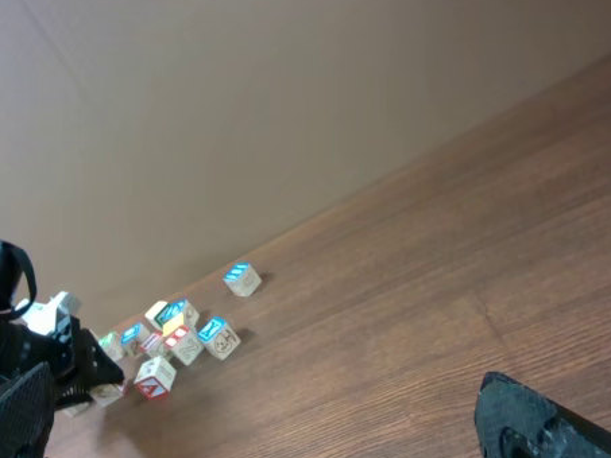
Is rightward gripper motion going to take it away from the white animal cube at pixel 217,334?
Yes.
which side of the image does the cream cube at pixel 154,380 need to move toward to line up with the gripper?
Right.
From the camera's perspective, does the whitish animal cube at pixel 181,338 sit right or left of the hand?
Left.
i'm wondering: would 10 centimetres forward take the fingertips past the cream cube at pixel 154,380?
No.
